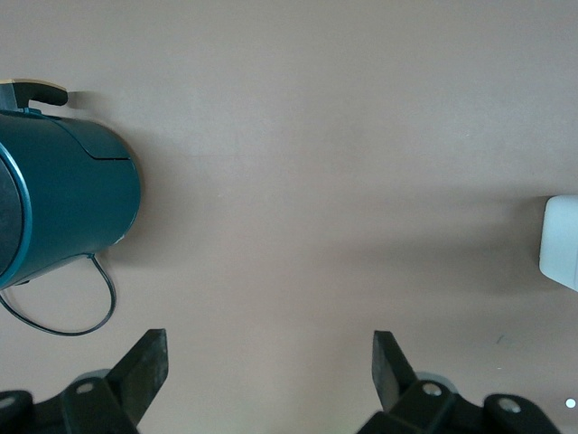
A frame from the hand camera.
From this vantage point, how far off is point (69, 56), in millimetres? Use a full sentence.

Point (69, 56) sits 579 mm from the camera.

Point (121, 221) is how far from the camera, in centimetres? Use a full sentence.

The camera is separated from point (121, 221) by 56.3 cm.

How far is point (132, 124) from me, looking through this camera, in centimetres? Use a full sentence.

Point (132, 124) has a depth from the camera of 59.4 cm.

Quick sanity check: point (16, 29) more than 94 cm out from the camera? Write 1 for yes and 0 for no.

0

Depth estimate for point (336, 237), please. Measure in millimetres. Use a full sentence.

The distance between the lens and point (336, 237) is 616 mm.

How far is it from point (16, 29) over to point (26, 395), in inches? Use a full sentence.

Measured point to point, point (16, 29) and point (26, 395) are 27.8 in apart.

